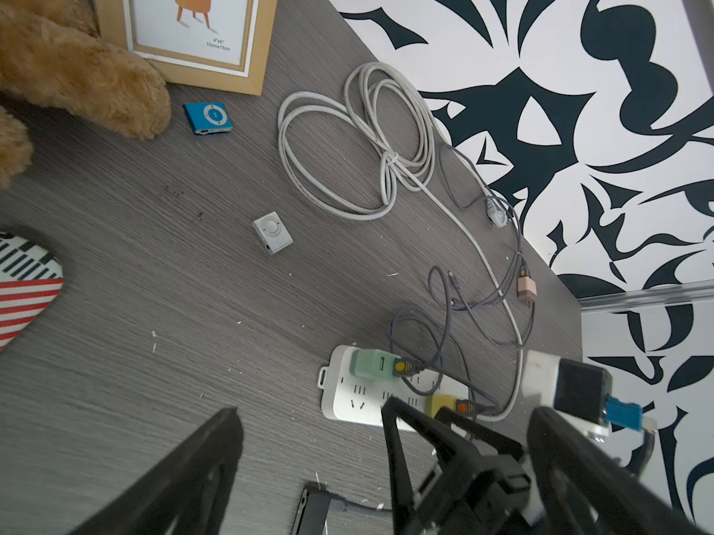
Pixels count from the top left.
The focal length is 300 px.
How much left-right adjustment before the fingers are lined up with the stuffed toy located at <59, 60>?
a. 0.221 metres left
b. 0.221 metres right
a
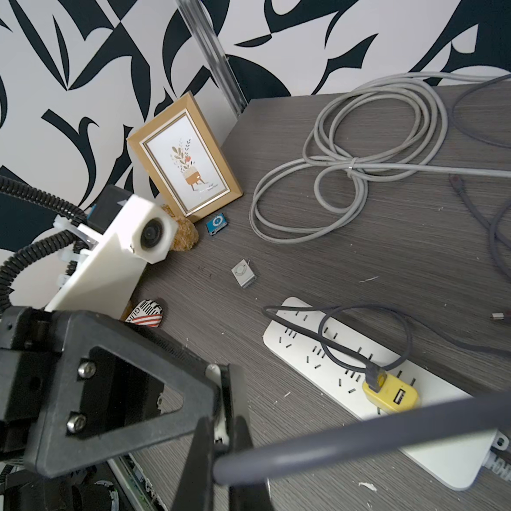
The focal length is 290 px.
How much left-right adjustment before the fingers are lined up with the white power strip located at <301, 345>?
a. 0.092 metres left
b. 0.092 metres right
b
